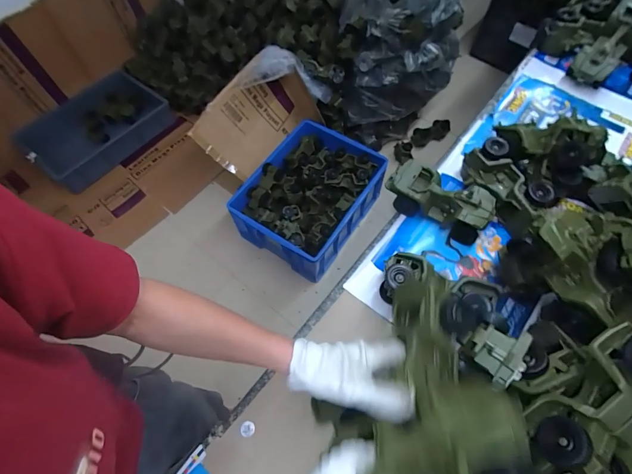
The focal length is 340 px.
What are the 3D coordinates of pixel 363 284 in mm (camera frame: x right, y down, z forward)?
(81, 83, 588)

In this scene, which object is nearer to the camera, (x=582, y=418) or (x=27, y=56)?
(x=582, y=418)

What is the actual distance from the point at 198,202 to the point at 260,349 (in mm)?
1222

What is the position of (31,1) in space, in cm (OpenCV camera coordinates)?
(-110.1, -91.1, 131.4)

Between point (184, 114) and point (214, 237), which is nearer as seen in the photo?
point (214, 237)

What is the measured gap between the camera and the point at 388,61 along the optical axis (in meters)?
1.25

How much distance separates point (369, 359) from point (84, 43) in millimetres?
1893

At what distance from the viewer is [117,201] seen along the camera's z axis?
151.4 cm

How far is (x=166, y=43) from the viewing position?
5.271 feet

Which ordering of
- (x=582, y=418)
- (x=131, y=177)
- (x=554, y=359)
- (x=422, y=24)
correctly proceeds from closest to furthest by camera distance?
(x=582, y=418), (x=554, y=359), (x=422, y=24), (x=131, y=177)

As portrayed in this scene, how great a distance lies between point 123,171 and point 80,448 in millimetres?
1581

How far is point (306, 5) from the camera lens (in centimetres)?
135.2

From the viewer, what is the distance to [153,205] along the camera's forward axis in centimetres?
154.6

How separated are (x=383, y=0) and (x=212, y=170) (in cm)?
97.1

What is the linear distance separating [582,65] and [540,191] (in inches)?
15.63

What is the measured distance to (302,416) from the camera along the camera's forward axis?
504 mm

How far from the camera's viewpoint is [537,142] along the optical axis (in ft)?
2.01

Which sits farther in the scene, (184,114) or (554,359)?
(184,114)

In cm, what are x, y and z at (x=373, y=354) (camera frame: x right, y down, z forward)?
(6.7, 13.7, 39.7)

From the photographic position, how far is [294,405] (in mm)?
511

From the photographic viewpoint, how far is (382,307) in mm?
569

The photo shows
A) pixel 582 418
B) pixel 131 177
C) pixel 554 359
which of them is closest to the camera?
pixel 582 418

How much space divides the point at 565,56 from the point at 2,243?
109.4 cm
